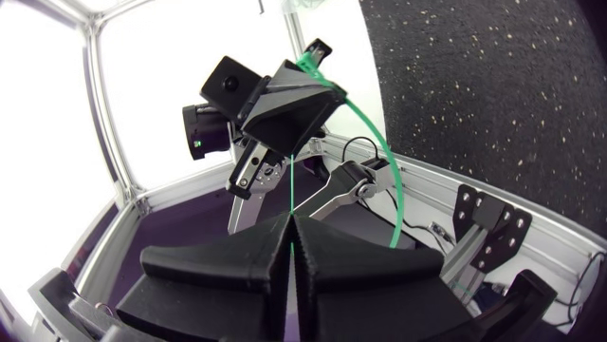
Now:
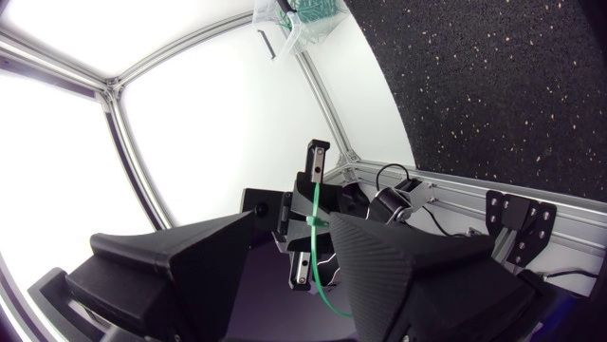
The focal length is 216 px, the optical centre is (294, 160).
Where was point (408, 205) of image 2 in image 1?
[372, 182]
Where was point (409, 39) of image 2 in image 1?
[406, 15]
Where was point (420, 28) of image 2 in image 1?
[420, 7]
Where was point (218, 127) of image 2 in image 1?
[190, 75]
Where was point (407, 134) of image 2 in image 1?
[383, 111]
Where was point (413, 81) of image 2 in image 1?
[401, 58]
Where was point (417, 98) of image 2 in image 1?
[402, 76]
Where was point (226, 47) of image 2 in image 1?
out of view
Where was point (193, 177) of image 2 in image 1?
[155, 123]
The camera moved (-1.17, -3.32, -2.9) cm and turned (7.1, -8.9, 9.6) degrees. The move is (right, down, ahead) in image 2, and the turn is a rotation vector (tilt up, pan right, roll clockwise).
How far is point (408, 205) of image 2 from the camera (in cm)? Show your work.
Match in image 1: (372, 182)
Lens distortion: too large to triangulate
Estimated depth ≈ 42.6 cm
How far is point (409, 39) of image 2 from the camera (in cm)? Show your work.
Match in image 1: (406, 15)
Lens distortion: too large to triangulate
Estimated depth ≈ 32.0 cm
